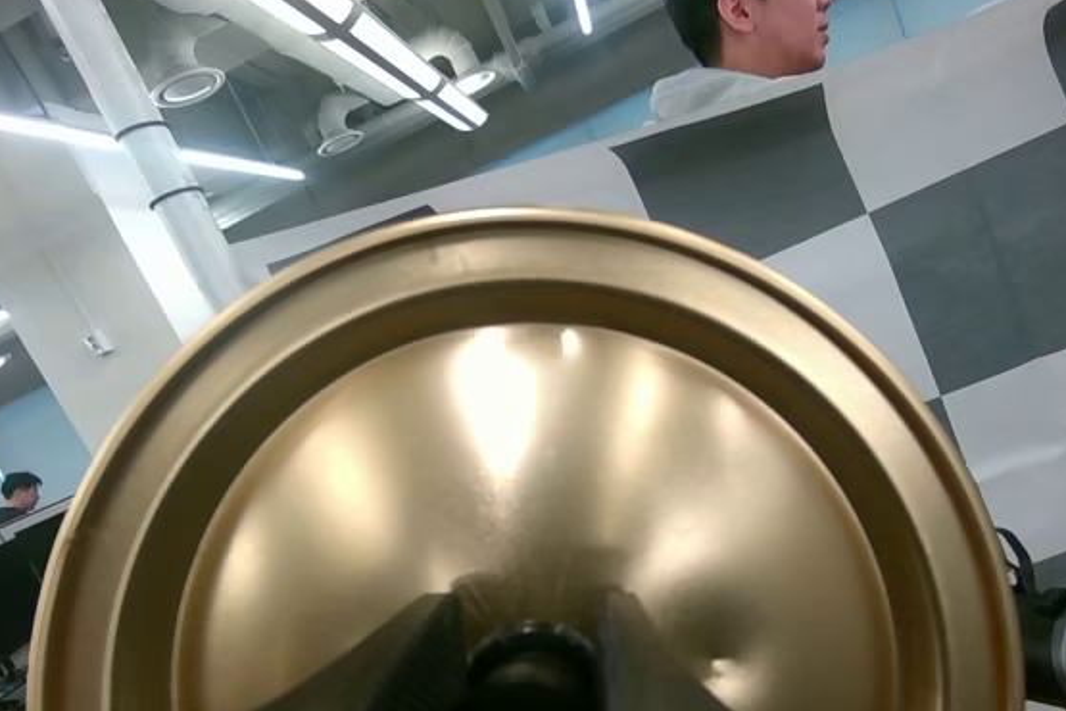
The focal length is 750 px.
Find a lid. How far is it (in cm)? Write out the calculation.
Pixel: (523, 408)
Edges: (89, 477), (1003, 577)
Apparent size = √((1003 - 89)² + (577 - 477)²) = 919 px
Actual size ≈ 16.8 cm
Depth = focal length · actual size / apparent size = 750 · 16.8 / 919 = 13.7 cm
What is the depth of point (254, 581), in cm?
14.3
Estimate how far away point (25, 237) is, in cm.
424.6
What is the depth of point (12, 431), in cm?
469.1
